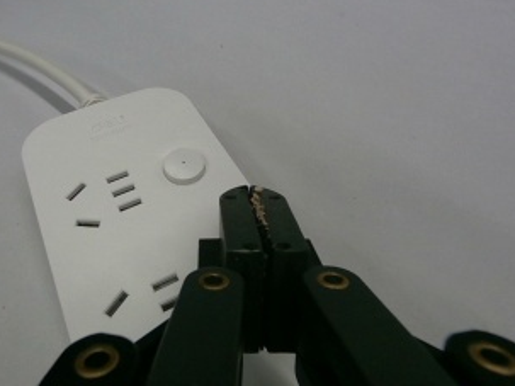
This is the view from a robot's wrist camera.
Quick one: is the round button at x=184, y=162 under 0.035 m wide?

yes

What's the depth of the round button at x=184, y=162 in this frame, in m? Round it. Digits only.

0.13

Give an estimate of the distance between the power strip at x=131, y=169 and the round button at x=184, y=162. (Unit: m) Round it. Digits only.

0.02

